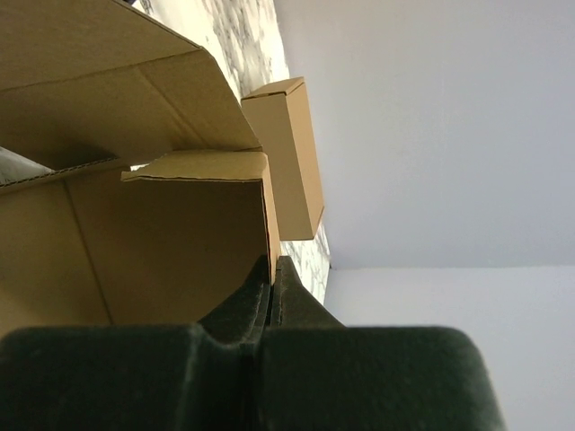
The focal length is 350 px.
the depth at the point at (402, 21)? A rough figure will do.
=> 49 centimeters
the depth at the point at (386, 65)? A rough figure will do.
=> 53 centimeters
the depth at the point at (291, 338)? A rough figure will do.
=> 3 centimeters
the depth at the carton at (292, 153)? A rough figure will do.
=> 39 centimeters
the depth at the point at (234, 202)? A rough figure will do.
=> 16 centimeters
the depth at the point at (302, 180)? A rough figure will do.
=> 41 centimeters
